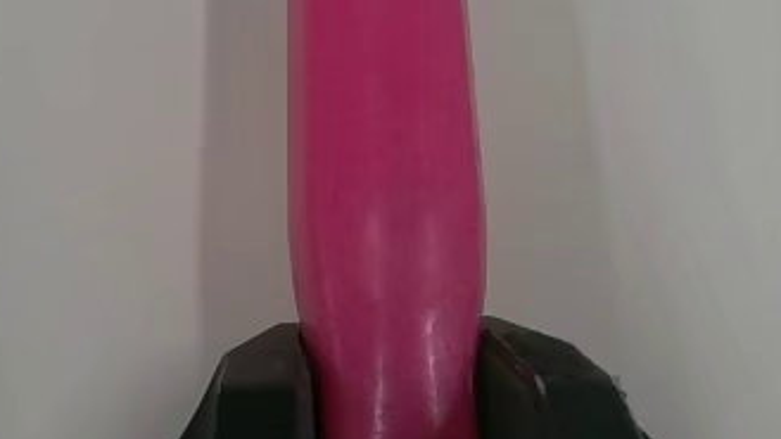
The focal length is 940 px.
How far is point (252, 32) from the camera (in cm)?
12.3
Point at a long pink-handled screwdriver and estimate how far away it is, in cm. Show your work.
Position in the image: (388, 226)
Endpoints: (302, 323), (477, 314)
Span in pixels = √((477 − 302)² + (323 − 314)²) = 175 px
True span ≈ 1.7 cm
Distance = focal length × true span ÷ span in pixels = 940 × 1.7 ÷ 175 = 9.1 cm
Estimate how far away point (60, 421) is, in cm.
10.2
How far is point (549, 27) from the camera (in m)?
0.127
